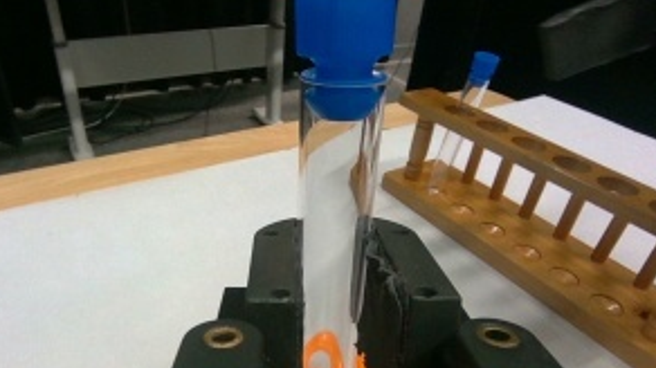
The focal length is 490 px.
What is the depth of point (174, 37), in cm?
166.0
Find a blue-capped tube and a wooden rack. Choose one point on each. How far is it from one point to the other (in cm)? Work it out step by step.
Blue-capped tube: at (342, 7), depth ≈ 6.2 cm
Wooden rack: at (643, 319), depth ≈ 29.3 cm
Offset across the image ≈ 22.3 cm
Depth offset = 29.3 - 6.2 = 23.1 cm
Straight-line distance = √(offset across the image² + depth offset²) = √(22.3² + 23.1²) = 32.1 cm
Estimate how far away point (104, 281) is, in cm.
31.5
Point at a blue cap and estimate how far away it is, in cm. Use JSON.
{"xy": [486, 61], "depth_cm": 32.8}
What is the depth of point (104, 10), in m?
1.728
